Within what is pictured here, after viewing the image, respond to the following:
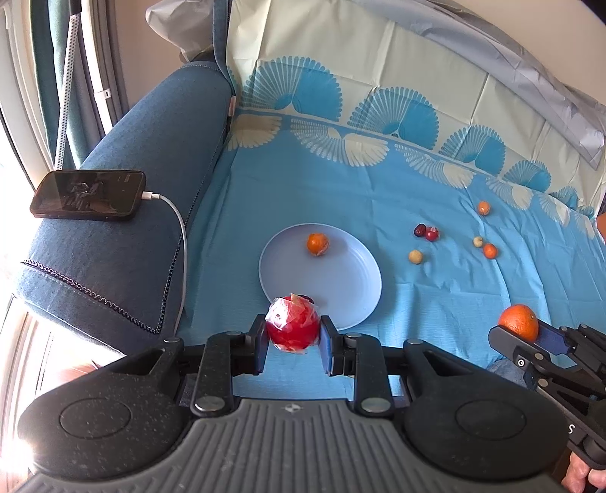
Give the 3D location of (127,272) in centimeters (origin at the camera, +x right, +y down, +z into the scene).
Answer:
(-18.9, 2.1, 27.8)

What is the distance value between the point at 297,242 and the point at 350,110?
440 mm

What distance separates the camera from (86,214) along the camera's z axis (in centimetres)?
26.1

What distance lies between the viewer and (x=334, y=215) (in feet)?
1.833

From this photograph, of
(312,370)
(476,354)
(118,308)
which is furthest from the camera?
(476,354)

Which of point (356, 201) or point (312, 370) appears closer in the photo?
point (312, 370)

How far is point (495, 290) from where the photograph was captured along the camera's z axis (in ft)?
1.650

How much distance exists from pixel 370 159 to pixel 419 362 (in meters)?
0.687

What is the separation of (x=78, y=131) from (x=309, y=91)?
0.704 meters

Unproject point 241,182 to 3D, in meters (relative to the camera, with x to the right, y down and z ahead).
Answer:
(-0.109, -0.144, 0.558)

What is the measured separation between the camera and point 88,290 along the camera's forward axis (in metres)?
0.233

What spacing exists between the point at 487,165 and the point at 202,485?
104.3 centimetres

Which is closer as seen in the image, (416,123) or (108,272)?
(108,272)

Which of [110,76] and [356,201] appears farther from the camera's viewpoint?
[110,76]

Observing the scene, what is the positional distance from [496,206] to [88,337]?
3.168 feet

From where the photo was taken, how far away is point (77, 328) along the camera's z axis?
21.4 centimetres

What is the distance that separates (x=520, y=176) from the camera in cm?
76.6

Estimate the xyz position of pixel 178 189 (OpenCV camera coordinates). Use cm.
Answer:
(-17.9, -9.8, 39.8)

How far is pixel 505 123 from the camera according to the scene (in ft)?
2.122

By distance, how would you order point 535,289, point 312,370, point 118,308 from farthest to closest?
point 535,289, point 312,370, point 118,308

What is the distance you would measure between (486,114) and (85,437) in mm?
992

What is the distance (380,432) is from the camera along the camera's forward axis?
0.165 feet

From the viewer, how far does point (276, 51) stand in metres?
0.565
